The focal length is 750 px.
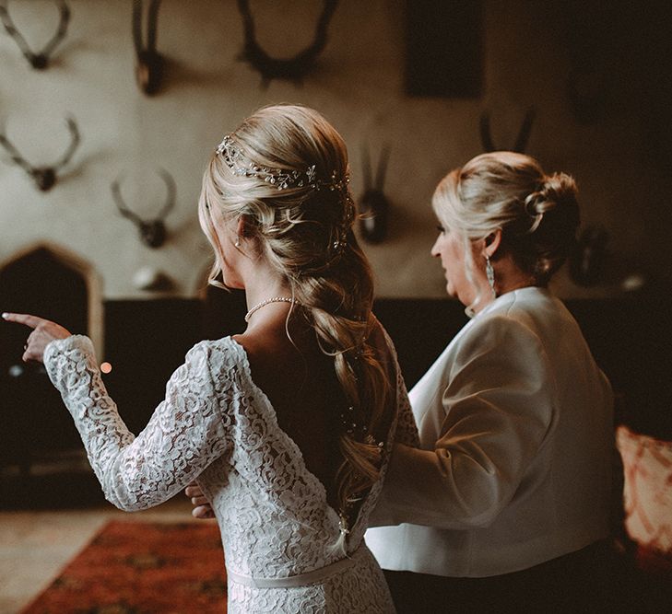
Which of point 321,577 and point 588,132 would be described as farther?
point 588,132

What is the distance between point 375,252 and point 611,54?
8.56 ft

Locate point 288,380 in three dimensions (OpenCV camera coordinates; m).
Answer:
(-0.08, 0.12, 1.23)

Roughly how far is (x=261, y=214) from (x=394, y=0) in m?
5.61

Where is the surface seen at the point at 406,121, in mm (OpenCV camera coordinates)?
(598, -1582, 6383)

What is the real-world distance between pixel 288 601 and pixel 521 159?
1119 mm

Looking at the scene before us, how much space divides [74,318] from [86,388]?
220 inches

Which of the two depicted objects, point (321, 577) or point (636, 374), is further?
point (636, 374)

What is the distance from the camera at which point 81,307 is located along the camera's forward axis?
6621 mm

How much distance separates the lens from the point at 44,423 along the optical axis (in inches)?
246

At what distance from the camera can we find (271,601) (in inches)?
52.2

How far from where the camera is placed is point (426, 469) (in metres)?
1.49

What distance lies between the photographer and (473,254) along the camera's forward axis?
1.79m

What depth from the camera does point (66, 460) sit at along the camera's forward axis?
20.9ft

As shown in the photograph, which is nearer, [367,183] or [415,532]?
[415,532]

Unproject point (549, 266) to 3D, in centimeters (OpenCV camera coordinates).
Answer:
(50, -10, 175)

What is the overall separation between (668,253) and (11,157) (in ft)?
18.4

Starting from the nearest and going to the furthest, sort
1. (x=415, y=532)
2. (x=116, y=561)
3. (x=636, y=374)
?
1. (x=415, y=532)
2. (x=116, y=561)
3. (x=636, y=374)

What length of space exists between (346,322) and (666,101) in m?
5.94

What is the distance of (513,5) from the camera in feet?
20.7

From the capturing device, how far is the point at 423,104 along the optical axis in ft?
20.9

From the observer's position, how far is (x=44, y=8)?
6.25 metres

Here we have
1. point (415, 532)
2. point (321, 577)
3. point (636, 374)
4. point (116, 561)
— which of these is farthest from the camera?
point (636, 374)
